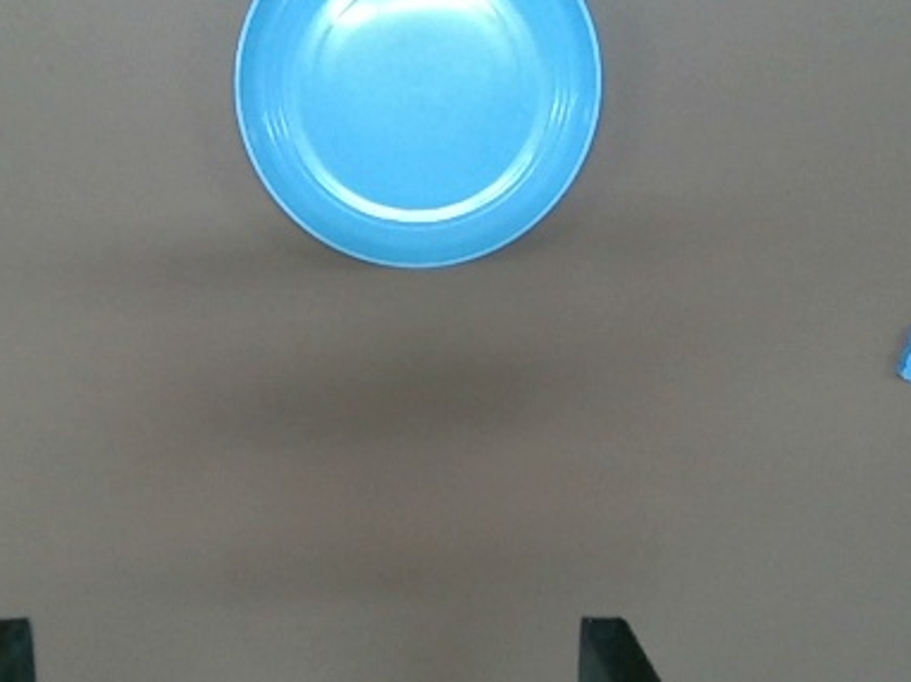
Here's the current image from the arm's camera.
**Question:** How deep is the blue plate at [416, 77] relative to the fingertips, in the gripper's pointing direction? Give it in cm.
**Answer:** 36.5 cm

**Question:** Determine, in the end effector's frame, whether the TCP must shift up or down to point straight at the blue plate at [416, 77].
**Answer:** up

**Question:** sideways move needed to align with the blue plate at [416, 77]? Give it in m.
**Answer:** 0.037 m right

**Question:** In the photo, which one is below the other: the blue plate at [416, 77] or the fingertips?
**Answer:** the fingertips

